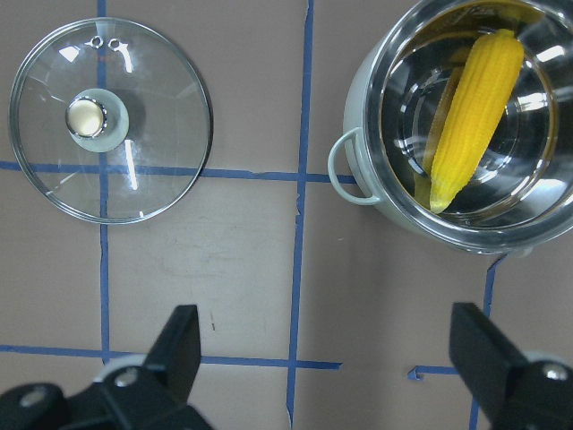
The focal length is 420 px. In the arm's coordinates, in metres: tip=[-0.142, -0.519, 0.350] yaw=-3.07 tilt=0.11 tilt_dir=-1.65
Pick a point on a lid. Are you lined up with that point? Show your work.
Lid: pixel (112, 121)
Spot straight below the gripper: (305, 216)
Gap right in the image ≈ -0.208 m
Gap up in the image ≈ 0.111 m
Image right, in the arm's axes = (cos(yaw), sin(yaw)) = (cos(-3.07), sin(-3.07)) = (-0.997, -0.072)
Image up, in the arm's axes = (-sin(yaw), cos(yaw)) = (0.072, -0.997)
Move = gap right × image right + gap up × image up = -0.208 × (-0.997, -0.072) + 0.111 × (0.072, -0.997) = (0.215, -0.096) m
New position = tip + move = (-0.142, -0.519) + (0.215, -0.096) = (0.073, -0.615) m
Length of the move = √(0.215² + (-0.096)²) = 0.235 m
Lined up (within 0.02 m)? 0.235 ≥ 0.02, so no
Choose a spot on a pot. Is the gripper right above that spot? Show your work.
Pot: pixel (514, 206)
Spot straight below the gripper: (305, 216)
Gap right in the image ≈ 0.215 m
Gap up in the image ≈ 0.015 m
Image right, in the arm's axes = (cos(yaw), sin(yaw)) = (cos(-3.07), sin(-3.07)) = (-0.997, -0.072)
Image up, in the arm's axes = (-sin(yaw), cos(yaw)) = (0.072, -0.997)
Move = gap right × image right + gap up × image up = 0.215 × (-0.997, -0.072) + 0.015 × (0.072, -0.997) = (-0.213, -0.030) m
New position = tip + move = (-0.142, -0.519) + (-0.213, -0.030) = (-0.355, -0.549) m
Length of the move = √((-0.213)² + (-0.030)²) = 0.215 m
Lined up (within 0.02 m)? 0.215 ≥ 0.02, so no
